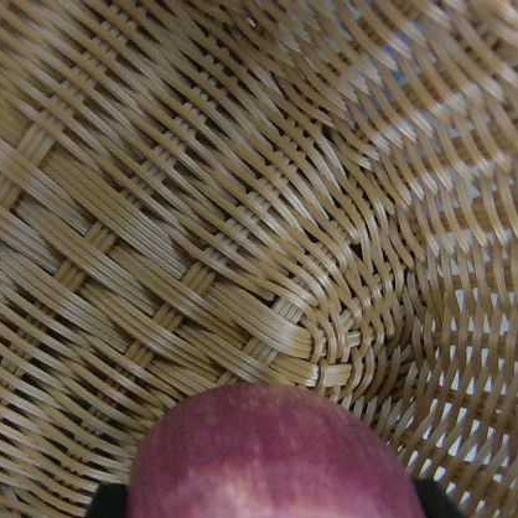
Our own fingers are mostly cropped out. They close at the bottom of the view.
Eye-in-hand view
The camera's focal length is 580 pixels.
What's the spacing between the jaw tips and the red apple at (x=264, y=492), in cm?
4.2 centimetres.
